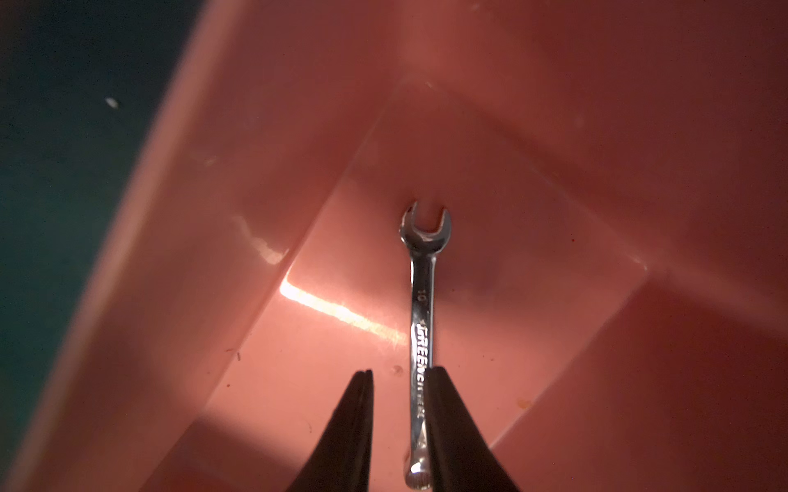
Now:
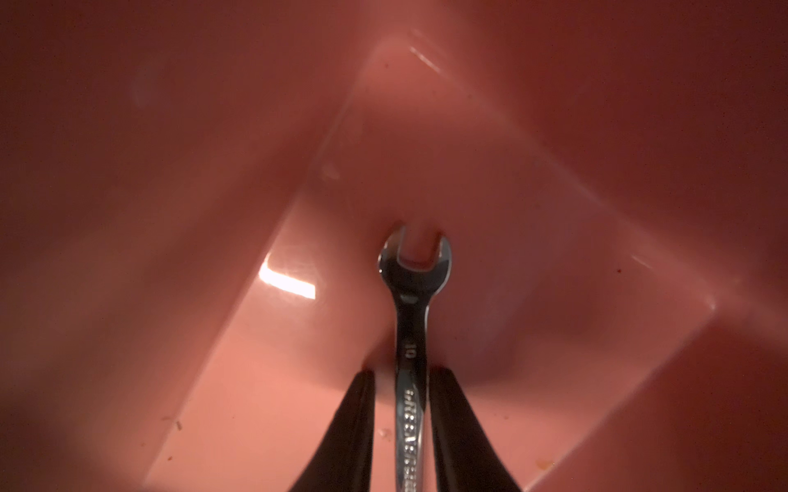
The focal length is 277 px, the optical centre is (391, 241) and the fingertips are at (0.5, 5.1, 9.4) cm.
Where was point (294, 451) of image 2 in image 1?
[327, 385]
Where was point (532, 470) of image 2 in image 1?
[514, 408]
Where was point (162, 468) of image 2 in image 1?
[221, 394]
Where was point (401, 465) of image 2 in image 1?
[415, 392]
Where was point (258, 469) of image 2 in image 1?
[297, 397]
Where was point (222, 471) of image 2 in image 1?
[270, 398]
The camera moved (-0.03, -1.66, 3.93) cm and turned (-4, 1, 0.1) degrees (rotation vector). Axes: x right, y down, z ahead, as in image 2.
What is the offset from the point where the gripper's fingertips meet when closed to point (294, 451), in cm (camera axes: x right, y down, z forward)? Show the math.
In image 1: (327, 385)
Lens distortion: small
Without the rotation = (327, 385) rotated by (4, -1, -0.1) degrees = (324, 362)
Disparity in y = 362 − 451 = -89 px
Pixels from centre = 362 − 241 = 121 px
Depth = (focal length × move down − pixels from centre × move ahead) ÷ disparity = (277 × (-1.66) − 121 × 3.93) ÷ (-89) = (-459.82 − 475.53) ÷ (-89) = -935.35 ÷ (-89) = 10.5 cm
Right of the camera ≈ -3.7 cm
Down from the camera ≈ 7.5 cm
From the fingertips = (right, down, depth) − fingertips = (-3.7, 7.5, 10.5) − (0.5, 5.1, 9.4) = (-4.2, 2.4, 1.1) cm
Between the fingers? no
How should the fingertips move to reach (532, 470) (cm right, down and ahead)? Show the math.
In image 1: (514, 408)
Lens distortion: small
Without the rotation = (514, 408) rotated by (4, -1, -0.1) degrees = (504, 381)
Disparity in y = 381 − 470 = -89 px
Pixels from centre = 381 − 241 = 140 px
Depth = (focal length × move down − pixels from centre × move ahead) ÷ disparity = (277 × (-1.66) − 140 × 3.93) ÷ (-89) = (-459.82 − 550.2) ÷ (-89) = -1010.02 ÷ (-89) = 11.3 cm
Right of the camera ≈ 5.8 cm
Down from the camera ≈ 8.8 cm
From the fingertips = (right, down, depth) − fingertips = (5.8, 8.8, 11.3) − (0.5, 5.1, 9.4) = (5.3, 3.7, 1.9) cm
Between the fingers? no
